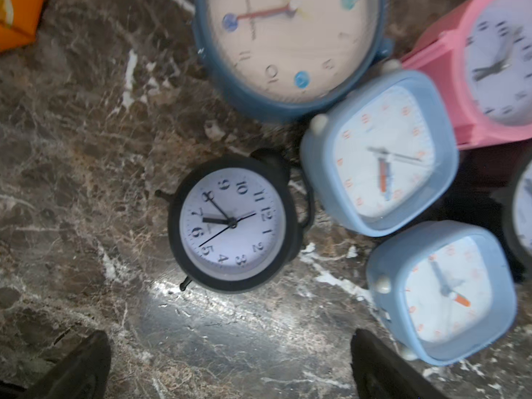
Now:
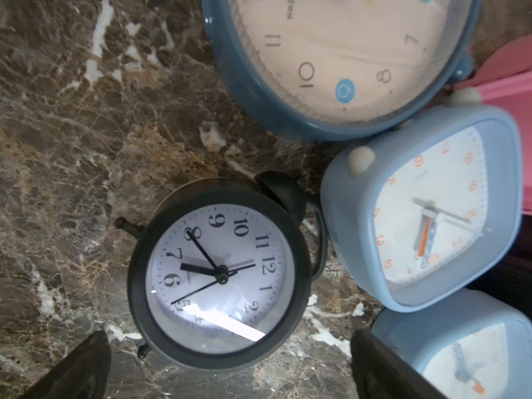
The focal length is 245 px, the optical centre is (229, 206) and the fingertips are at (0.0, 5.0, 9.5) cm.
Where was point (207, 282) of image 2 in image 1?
[223, 228]
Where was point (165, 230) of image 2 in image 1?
[188, 194]
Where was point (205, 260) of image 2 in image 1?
[219, 214]
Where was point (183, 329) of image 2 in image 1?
[210, 266]
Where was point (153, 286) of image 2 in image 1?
[185, 238]
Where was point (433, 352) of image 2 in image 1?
[411, 267]
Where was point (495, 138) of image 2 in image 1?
[420, 92]
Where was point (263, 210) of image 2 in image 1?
[255, 170]
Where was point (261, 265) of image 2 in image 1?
[261, 214]
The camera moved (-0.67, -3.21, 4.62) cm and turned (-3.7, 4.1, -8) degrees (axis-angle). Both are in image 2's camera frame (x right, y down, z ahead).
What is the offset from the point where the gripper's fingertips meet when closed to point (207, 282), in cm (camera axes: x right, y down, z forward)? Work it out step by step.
Match in image 1: (223, 228)
Lens distortion: small
Without the rotation = (223, 228) rotated by (3.7, -4.1, 8) degrees = (204, 210)
Shift in y = 210 - 282 = -72 px
Pixels from centre = 210 - 206 = 4 px
Depth = (focal length · move down - pixels from centre · move ahead) / shift = (245 · (-3.21) - 4 · 4.62) / (-72) = (-786.45 - 18.48) / (-72) = -804.93 / (-72) = 11.2 cm
Right of the camera ≈ -1.0 cm
Down from the camera ≈ 3.3 cm
Offset = (right, down, depth) - fingertips = (-1.0, 3.3, 11.2) - (0.0, 5.0, 9.5) = (-1.0, -1.7, 1.7) cm
Would closing now pinch that exact spot? no
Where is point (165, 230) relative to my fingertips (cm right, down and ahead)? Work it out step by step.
Match in image 1: (188, 194)
Lens distortion: small
Without the rotation = (188, 194) rotated by (3.7, -4.1, 8) degrees = (173, 171)
Shift in y = 171 - 230 = -59 px
Pixels from centre = 171 - 206 = -35 px
Depth = (focal length · move down - pixels from centre · move ahead) / shift = (245 · (-3.21) - (-35) · 4.62) / (-59) = (-786.45 - (-161.7)) / (-59) = -624.75 / (-59) = 10.6 cm
Right of the camera = (x - centre x) · depth / focal length = (165 - 229) · 10.6 / 245 = -2.8 cm
Down from the camera = (y - centre y) · depth / focal length = (230 - 206) · 10.6 / 245 = 1.0 cm
Offset = (right, down, depth) - fingertips = (-2.8, 1.0, 10.6) - (0.0, 5.0, 9.5) = (-2.8, -4.0, 1.1) cm
Would closing now pinch that exact spot? no
